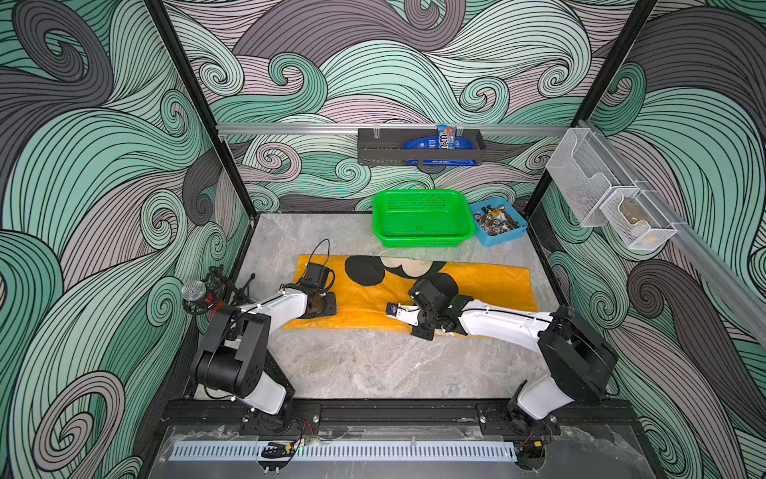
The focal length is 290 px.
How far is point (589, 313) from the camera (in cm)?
92.3
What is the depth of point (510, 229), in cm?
115.6
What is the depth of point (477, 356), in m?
0.856
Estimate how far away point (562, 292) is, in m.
1.045
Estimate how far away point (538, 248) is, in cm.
118.9
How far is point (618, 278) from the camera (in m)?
0.818
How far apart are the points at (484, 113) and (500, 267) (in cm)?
53.5
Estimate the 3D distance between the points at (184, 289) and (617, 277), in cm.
114.5
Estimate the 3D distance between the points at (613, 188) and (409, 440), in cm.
80.2
